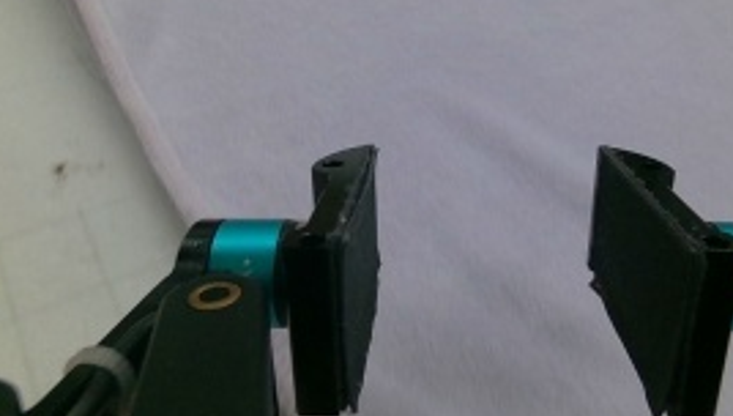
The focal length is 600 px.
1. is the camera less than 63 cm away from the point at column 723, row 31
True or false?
true
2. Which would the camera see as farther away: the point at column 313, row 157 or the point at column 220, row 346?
The point at column 313, row 157 is farther.
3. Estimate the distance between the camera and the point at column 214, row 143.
About 18.7 cm from the camera.
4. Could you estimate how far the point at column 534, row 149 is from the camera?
20.2 cm from the camera.
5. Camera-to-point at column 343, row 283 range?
The point at column 343, row 283 sits about 7.8 cm away.
